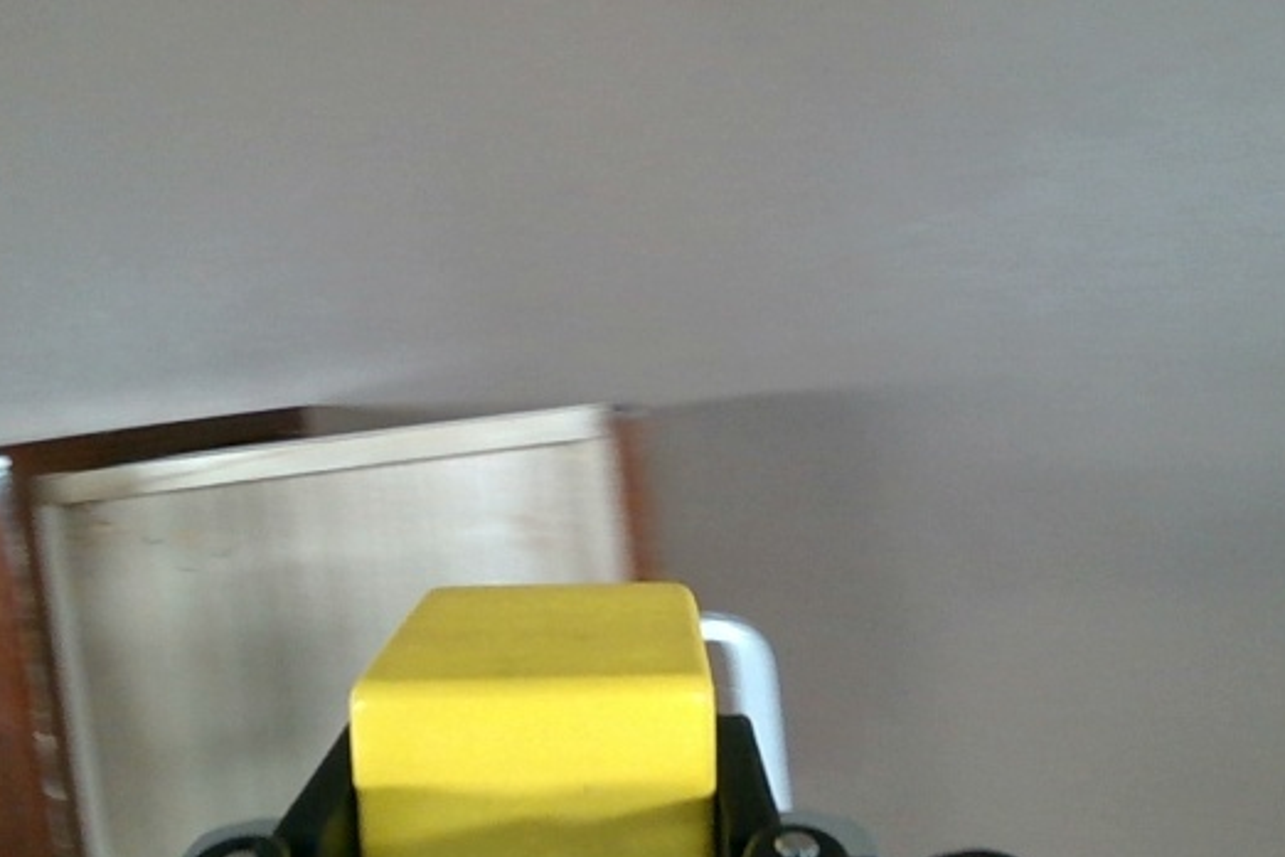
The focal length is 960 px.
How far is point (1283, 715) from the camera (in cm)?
43.6
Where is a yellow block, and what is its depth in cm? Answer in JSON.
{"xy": [535, 757], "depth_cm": 13.6}
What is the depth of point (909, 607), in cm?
45.4
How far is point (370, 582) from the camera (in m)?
0.357
